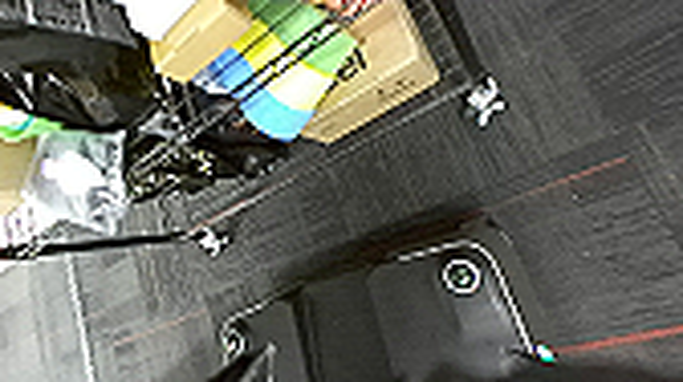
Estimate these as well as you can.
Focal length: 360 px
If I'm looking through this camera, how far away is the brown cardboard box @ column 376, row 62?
Approx. 59.1 centimeters.
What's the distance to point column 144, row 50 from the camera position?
Approx. 51.6 centimeters.
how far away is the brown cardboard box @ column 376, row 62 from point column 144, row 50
Approx. 35.5 centimeters.
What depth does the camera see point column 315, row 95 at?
Approx. 58.2 centimeters.
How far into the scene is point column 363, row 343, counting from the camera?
Approx. 70.2 centimeters.
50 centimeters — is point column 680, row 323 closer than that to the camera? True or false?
False.
